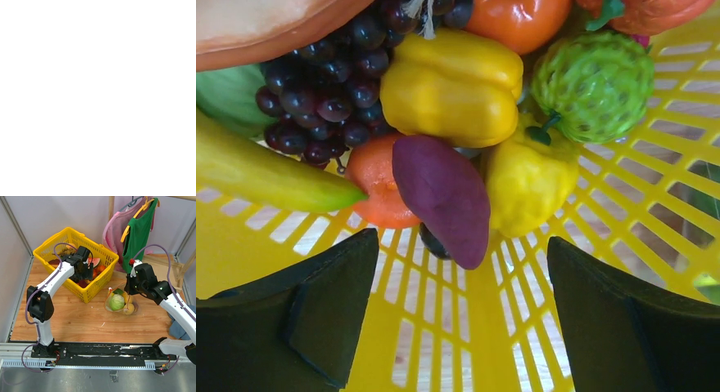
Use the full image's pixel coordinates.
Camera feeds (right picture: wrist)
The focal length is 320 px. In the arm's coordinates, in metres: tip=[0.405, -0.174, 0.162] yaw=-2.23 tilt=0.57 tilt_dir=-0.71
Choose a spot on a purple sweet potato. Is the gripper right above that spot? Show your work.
Purple sweet potato: pixel (443, 197)
Where the gripper would land: (460, 211)
Error right in the picture ≈ -0.009 m
Error up in the picture ≈ 0.010 m
Picture right, in the arm's axes = (cos(yaw), sin(yaw)) = (cos(-2.23), sin(-2.23)) = (-0.612, -0.790)
Picture up, in the arm's axes = (-sin(yaw), cos(yaw)) = (0.790, -0.612)
Move = error right * picture right + error up * picture up = -0.009 * (-0.612, -0.790) + 0.010 * (0.790, -0.612) = (0.013, 0.001) m
Goal = tip + move = (0.405, -0.174) + (0.013, 0.001) = (0.418, -0.173) m
Length of the move = sqrt(0.013^2 + 0.001^2) = 0.013 m
Lined up (within 0.02 m)? 0.013 < 0.02, so yes
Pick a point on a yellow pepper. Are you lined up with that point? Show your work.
Yellow pepper: pixel (454, 86)
Where the gripper would land: (460, 211)
Error right in the picture ≈ -0.005 m
Error up in the picture ≈ 0.070 m
Picture right, in the arm's axes = (cos(yaw), sin(yaw)) = (cos(-2.23), sin(-2.23)) = (-0.612, -0.790)
Picture up, in the arm's axes = (-sin(yaw), cos(yaw)) = (0.790, -0.612)
Move = error right * picture right + error up * picture up = -0.005 * (-0.612, -0.790) + 0.070 * (0.790, -0.612) = (0.058, -0.039) m
Goal = tip + move = (0.405, -0.174) + (0.058, -0.039) = (0.463, -0.213) m
Length of the move = sqrt(0.058^2 + (-0.039)^2) = 0.070 m
Lined up (within 0.02 m)? 0.070 >= 0.02, so no
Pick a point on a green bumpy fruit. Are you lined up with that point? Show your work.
Green bumpy fruit: pixel (594, 81)
Where the gripper would land: (460, 211)
Error right in the picture ≈ 0.079 m
Error up in the picture ≈ 0.074 m
Picture right, in the arm's axes = (cos(yaw), sin(yaw)) = (cos(-2.23), sin(-2.23)) = (-0.612, -0.790)
Picture up, in the arm's axes = (-sin(yaw), cos(yaw)) = (0.790, -0.612)
Move = error right * picture right + error up * picture up = 0.079 * (-0.612, -0.790) + 0.074 * (0.790, -0.612) = (0.010, -0.108) m
Goal = tip + move = (0.405, -0.174) + (0.010, -0.108) = (0.415, -0.282) m
Length of the move = sqrt(0.010^2 + (-0.108)^2) = 0.108 m
Lined up (within 0.02 m)? 0.108 >= 0.02, so no
